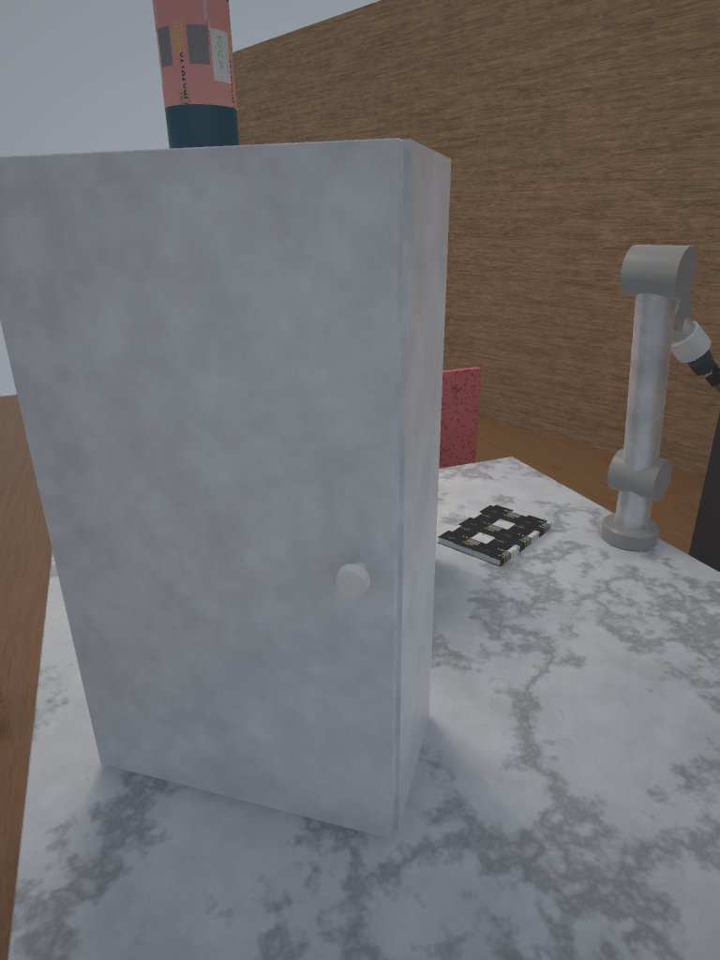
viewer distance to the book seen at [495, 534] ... 1.2 m
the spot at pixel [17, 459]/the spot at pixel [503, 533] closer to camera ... the spot at pixel [503, 533]
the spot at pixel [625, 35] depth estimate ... 3.0 m
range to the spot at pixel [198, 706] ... 0.6 m
